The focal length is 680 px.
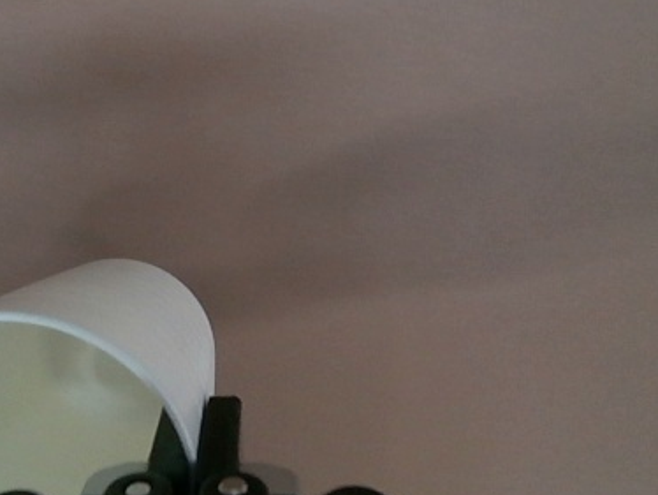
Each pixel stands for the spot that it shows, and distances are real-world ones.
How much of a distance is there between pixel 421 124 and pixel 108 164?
126 millimetres

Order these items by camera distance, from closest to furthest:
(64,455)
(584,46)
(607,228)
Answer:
(64,455) → (584,46) → (607,228)

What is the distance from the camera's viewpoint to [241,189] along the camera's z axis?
27.4 centimetres

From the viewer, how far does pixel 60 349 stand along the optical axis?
0.22 metres

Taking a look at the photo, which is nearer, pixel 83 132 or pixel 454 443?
pixel 83 132

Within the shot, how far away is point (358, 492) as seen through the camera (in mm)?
117

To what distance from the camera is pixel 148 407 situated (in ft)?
0.74

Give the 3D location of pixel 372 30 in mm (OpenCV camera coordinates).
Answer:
(16, -82, 255)

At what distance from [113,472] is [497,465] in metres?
0.20

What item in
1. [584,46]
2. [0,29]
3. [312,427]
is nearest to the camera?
[0,29]

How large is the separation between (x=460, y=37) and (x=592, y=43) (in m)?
0.05

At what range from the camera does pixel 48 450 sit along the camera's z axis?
197mm

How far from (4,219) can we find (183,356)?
0.15 metres

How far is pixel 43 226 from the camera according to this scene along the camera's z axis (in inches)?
10.77

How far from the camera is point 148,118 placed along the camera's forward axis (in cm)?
26.0

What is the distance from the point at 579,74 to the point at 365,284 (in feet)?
0.39

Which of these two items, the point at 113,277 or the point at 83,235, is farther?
the point at 83,235

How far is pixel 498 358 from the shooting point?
312mm

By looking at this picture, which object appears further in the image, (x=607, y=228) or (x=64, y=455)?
(x=607, y=228)

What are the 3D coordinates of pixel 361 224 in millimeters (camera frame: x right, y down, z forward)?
(13, -10, 284)

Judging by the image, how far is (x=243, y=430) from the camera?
0.32m

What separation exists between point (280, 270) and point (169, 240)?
0.158 feet

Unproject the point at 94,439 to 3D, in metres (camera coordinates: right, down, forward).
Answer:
(-0.073, 0.059, 0.209)
